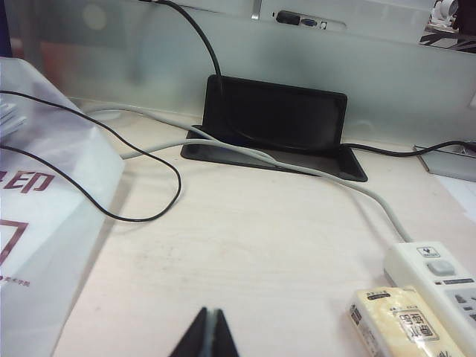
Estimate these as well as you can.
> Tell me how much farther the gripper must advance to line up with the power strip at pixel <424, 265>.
Around 0.153 m forward.
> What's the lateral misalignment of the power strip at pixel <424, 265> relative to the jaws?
0.160 m right, more or less.
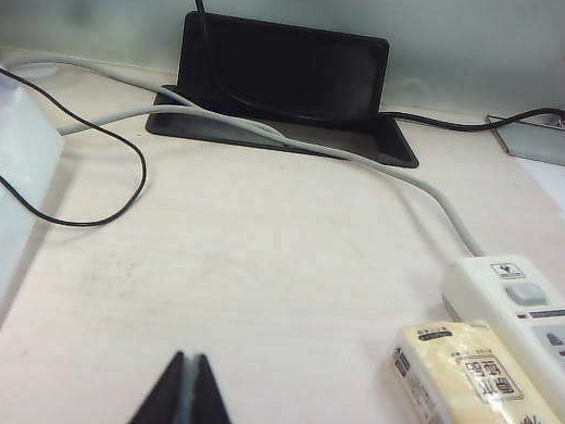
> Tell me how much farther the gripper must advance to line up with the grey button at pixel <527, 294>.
Around 0.152 m forward.
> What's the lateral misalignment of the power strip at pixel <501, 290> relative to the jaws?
0.160 m right, more or less.
